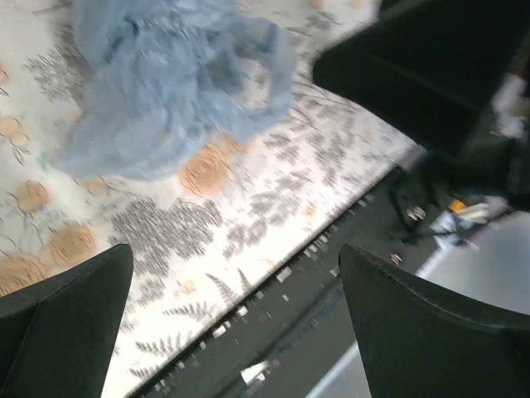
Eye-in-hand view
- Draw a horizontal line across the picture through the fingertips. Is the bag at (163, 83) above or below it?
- above
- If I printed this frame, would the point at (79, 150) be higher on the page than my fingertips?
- yes
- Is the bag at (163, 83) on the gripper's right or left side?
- left
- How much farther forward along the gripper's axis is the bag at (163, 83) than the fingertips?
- approximately 7.4 centimetres
